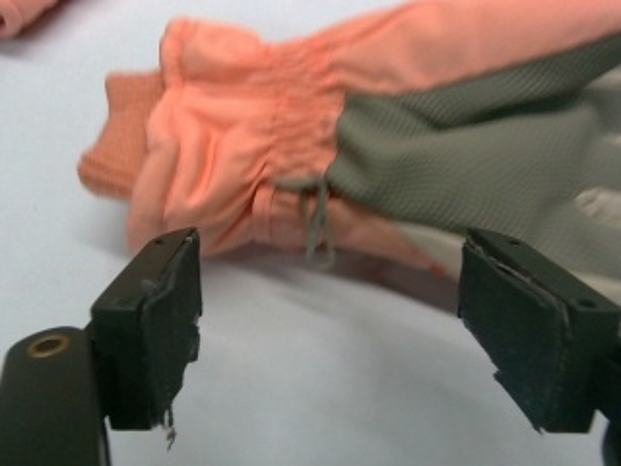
(1) Does this frame include the gathered cuff? Yes or no?
Solution: yes
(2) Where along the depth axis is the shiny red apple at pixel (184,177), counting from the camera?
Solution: I can't tell, because I don't see any shiny red apple.
